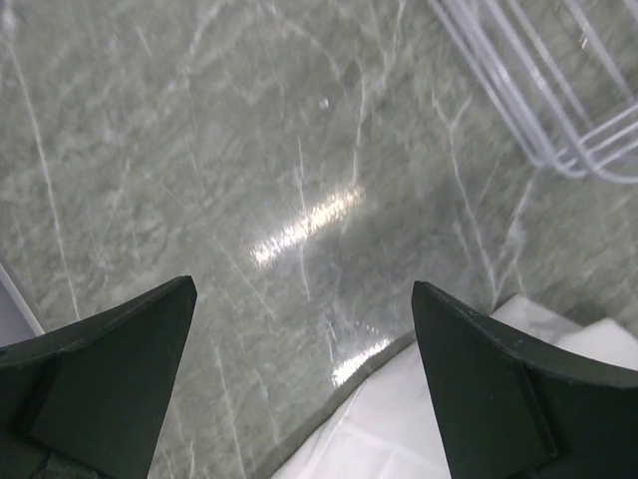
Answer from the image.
which is nearer, point (175, 259) or point (551, 246) Point (551, 246).
Distance between point (279, 413) and point (508, 271) please
Use centimeters. Round it. Spell it out. Twenty-two centimetres.
I want to know how far point (113, 37) is from the camera. Use centimeters. Round it. Spell it out. Thirty-three centimetres.
Which is the more faraway one, point (377, 420) or point (279, 413)? Point (279, 413).
How far is point (508, 271) from me, looking through this camera? Use centimeters. Round it. Spell it out. Thirty centimetres.
Point (188, 351) is how far from the camera? Use centimeters. Round it. Spell it out. Thirty-five centimetres.
